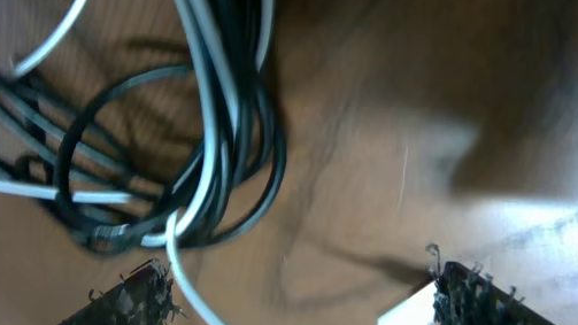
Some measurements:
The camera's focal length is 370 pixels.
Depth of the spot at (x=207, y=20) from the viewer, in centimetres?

9.8

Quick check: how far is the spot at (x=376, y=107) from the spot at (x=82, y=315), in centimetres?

9.0

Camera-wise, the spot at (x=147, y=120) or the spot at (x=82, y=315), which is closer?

spot at (x=82, y=315)

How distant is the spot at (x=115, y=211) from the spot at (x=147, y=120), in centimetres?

7.5

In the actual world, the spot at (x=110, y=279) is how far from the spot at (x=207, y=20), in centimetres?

23.8

